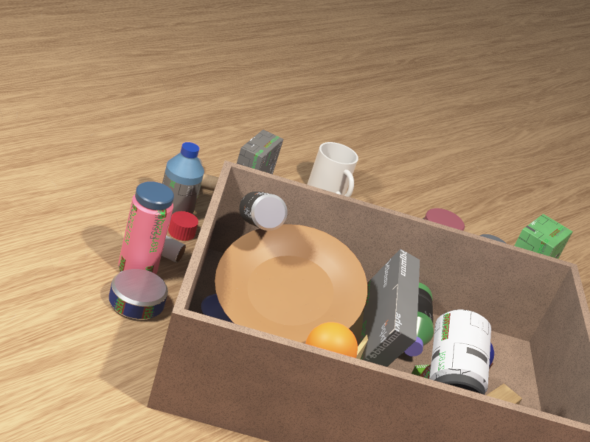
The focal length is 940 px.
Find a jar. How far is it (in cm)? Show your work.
Pixel: (147, 227)
Edge pixels: (138, 268), (157, 182)
Size in the image = √((157 - 138)² + (268 - 182)²) = 88 px
Real size ≈ 13.8 cm
Depth = focal length · real size / size in the image = 940 · 13.8 / 88 = 147.4 cm
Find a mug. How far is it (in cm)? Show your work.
Pixel: (334, 169)
Edge pixels: (315, 161), (352, 172)
Size in the image = √((352 - 315)² + (172 - 161)²) = 39 px
Real size ≈ 7.6 cm
Depth = focal length · real size / size in the image = 940 · 7.6 / 39 = 183.2 cm
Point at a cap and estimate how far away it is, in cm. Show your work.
Pixel: (183, 225)
Edge pixels: (179, 240), (186, 212)
Size in the image = √((186 - 179)² + (240 - 212)²) = 29 px
Real size ≈ 5.0 cm
Depth = focal length · real size / size in the image = 940 · 5.0 / 29 = 162.1 cm
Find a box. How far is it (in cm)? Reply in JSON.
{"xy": [391, 309], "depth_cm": 133.8}
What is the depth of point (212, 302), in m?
1.461
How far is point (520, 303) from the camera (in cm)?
158.3
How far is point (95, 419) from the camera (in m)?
1.222
